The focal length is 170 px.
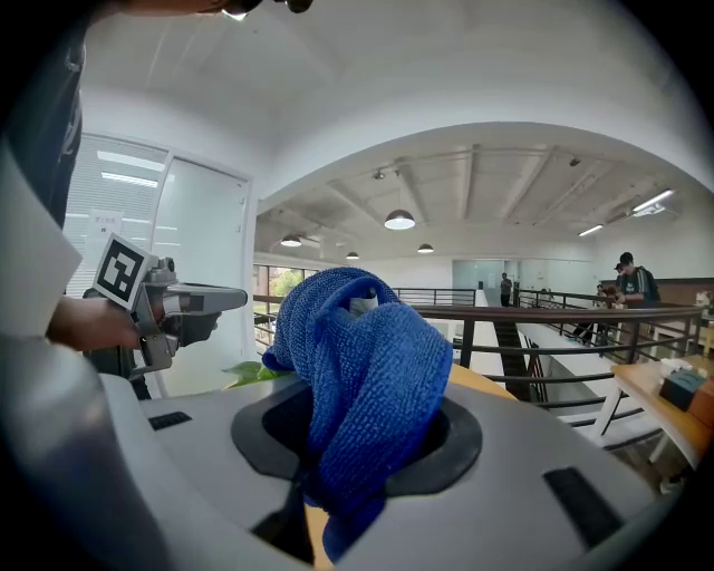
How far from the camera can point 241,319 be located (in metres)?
1.693

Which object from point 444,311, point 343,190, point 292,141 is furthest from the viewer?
point 343,190

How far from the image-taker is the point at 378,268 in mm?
7222

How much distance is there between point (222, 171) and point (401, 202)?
456.0cm

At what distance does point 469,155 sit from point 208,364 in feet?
17.103

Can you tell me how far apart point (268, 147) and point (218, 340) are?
96.99 inches

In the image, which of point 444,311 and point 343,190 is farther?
point 343,190

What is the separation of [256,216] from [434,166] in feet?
12.133

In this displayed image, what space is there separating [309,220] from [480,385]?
563.7cm

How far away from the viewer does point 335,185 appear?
12.270 ft

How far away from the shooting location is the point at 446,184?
12.234 feet

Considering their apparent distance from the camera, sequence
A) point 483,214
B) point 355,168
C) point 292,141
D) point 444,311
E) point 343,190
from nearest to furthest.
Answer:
point 444,311 < point 355,168 < point 292,141 < point 343,190 < point 483,214

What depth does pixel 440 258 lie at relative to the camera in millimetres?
6072

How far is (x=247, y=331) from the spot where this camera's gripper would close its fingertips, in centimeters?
213.1

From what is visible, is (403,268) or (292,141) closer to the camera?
(292,141)

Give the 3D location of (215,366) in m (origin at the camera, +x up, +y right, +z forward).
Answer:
(-0.859, -1.549, 1.418)

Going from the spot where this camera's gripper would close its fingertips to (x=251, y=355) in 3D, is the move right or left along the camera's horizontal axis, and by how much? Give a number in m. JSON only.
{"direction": "left", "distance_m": 1.283}

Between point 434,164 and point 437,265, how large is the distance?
3869mm

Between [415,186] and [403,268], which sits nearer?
[415,186]

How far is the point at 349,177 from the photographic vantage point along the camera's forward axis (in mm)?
3625

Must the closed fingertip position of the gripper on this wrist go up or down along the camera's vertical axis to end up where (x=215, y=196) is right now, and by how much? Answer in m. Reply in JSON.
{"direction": "up", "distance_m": 1.022}

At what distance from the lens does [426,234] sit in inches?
245.11

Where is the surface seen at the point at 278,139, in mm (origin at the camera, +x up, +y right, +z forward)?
(2075, -1122, 1794)

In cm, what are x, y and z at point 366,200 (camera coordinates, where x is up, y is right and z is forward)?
(258.3, 24.2, 466.6)

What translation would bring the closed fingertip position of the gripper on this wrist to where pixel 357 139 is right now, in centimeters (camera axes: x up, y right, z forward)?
(126.3, 0.1, 102.0)

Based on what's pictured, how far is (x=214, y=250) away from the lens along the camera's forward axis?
1.429 metres

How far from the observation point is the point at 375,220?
18.107 ft
